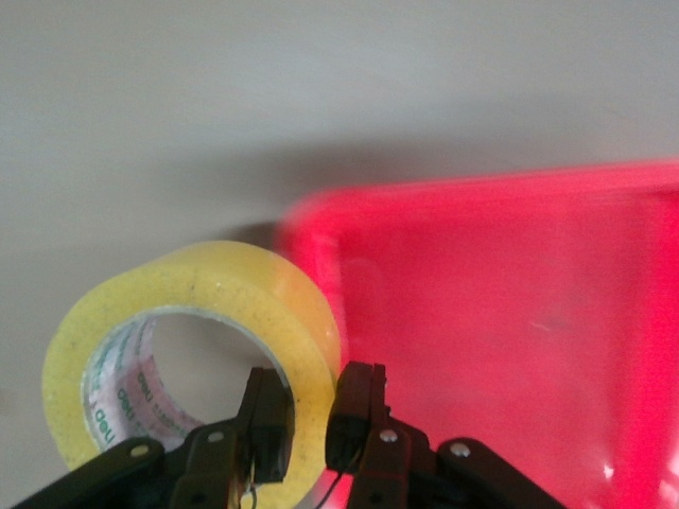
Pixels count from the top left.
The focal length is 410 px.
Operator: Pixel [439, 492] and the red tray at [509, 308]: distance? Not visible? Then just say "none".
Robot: Approximately 20.4 centimeters.
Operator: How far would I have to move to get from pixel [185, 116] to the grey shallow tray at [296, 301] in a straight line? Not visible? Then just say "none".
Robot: none
